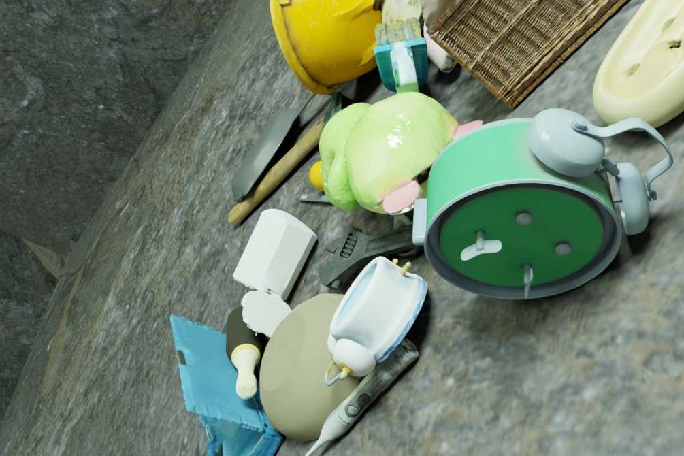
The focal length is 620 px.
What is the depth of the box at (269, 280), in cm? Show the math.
Endpoints: (292, 215), (251, 330)
True span: about 14.8 cm
Span in pixels = sqrt((292 - 251)^2 + (330 - 215)^2) = 122 px
Distance = focal length * true span / span in pixels = 620 * 14.8 / 122 = 75.2 cm
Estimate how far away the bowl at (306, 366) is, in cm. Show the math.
Endpoints: (311, 297), (310, 441)
True span: about 14.5 cm
Span in pixels = sqrt((311 - 310)^2 + (441 - 297)^2) = 144 px
Distance = focal length * true span / span in pixels = 620 * 14.5 / 144 = 62.4 cm
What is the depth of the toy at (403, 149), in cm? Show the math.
Endpoints: (326, 123), (481, 123)
True span: about 15.5 cm
Span in pixels = 481 - 326 = 155 px
Distance = focal length * true span / span in pixels = 620 * 15.5 / 155 = 62.0 cm
